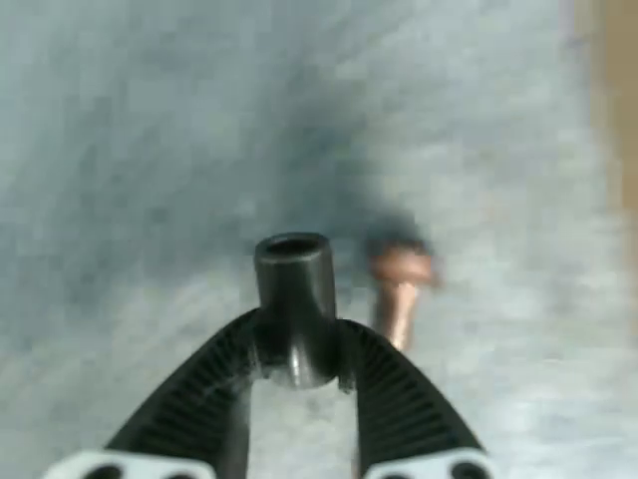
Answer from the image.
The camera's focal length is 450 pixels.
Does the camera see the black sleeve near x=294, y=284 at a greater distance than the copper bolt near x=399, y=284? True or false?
False.
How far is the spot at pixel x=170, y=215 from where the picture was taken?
129 millimetres.
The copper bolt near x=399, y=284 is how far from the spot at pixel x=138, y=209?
78 millimetres.
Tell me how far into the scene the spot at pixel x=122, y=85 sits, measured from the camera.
123 millimetres.
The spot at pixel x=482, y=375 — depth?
139 millimetres.
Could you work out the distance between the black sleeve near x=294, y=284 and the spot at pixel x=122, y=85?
75 millimetres.
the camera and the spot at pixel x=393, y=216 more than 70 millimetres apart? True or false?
True.
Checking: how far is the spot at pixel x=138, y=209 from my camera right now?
128 millimetres.
